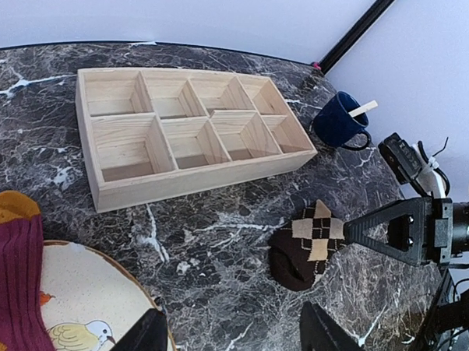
Out of the round beige plate near (86, 288) and the wooden compartment tray near (235, 115), the one positioned closer to the gripper's fingertips is the round beige plate.
With respect to the fingertips, the knitted argyle sock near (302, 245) shows up on the right side of the frame.
Pushing the knitted argyle sock to the round beige plate near (86, 288) moves it, in depth from the camera, closer
Looking at the image, the wooden compartment tray near (235, 115) is positioned relative to the knitted argyle sock in this vertical direction: up.
